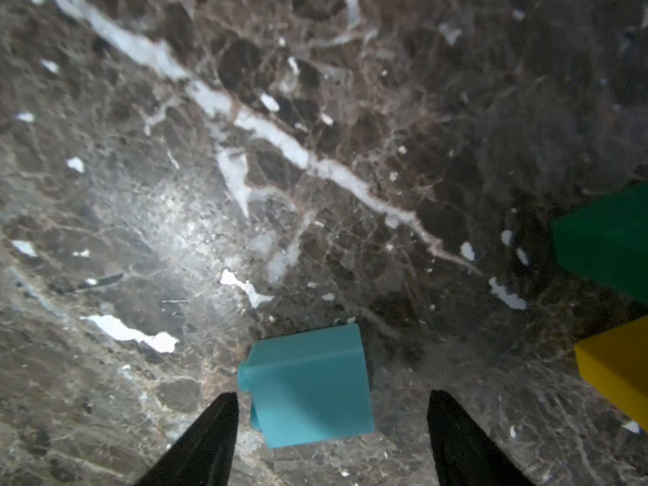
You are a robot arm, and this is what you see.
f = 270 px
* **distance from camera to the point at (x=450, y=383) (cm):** 10.6
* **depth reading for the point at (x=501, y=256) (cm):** 9.2
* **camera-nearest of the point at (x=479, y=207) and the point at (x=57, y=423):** point at (x=479, y=207)
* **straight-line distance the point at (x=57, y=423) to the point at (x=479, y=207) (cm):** 17.8
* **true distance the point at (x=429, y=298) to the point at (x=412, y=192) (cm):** 3.6
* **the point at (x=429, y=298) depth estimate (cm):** 9.6
